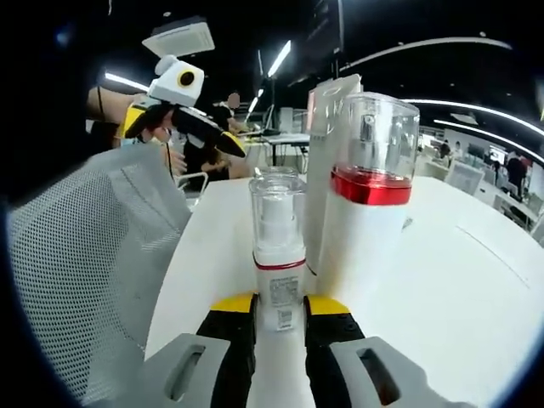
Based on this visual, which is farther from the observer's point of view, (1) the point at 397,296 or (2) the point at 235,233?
(2) the point at 235,233

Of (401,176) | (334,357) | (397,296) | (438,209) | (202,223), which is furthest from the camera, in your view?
(438,209)

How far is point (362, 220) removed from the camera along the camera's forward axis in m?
0.075

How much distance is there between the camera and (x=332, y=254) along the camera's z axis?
92 millimetres

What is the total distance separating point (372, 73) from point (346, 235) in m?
4.916

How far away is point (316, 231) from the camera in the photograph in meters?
0.139

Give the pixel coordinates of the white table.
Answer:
(476,289)

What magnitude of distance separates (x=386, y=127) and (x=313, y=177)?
0.254 ft

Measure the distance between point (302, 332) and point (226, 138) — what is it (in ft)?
0.803

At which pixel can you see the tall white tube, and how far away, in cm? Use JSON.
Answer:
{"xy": [327, 136], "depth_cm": 11.3}

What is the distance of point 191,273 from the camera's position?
18.6cm

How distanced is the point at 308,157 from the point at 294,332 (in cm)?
14.8

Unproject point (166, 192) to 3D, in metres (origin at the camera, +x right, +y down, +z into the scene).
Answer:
(-0.228, -0.037, 0.292)

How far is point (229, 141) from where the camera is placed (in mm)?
226

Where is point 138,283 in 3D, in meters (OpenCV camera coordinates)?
(-0.191, 0.094, 0.163)

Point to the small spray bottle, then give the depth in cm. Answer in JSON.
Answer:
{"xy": [277, 255], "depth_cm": 8.9}

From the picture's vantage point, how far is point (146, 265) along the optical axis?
19.0 cm

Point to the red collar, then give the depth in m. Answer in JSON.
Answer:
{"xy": [371, 189], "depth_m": 0.070}

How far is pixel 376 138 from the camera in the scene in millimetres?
67

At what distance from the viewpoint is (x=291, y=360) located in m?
0.103

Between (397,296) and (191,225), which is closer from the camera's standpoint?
(397,296)

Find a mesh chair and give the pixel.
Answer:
[93,255]
